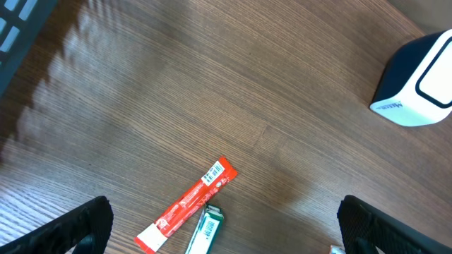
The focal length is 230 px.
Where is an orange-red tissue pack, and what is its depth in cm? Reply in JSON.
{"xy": [151, 238], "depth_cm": 29.7}
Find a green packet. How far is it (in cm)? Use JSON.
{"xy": [210, 219], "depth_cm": 28.1}
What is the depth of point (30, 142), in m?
0.270
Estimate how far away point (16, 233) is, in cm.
26.8
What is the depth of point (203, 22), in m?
0.315
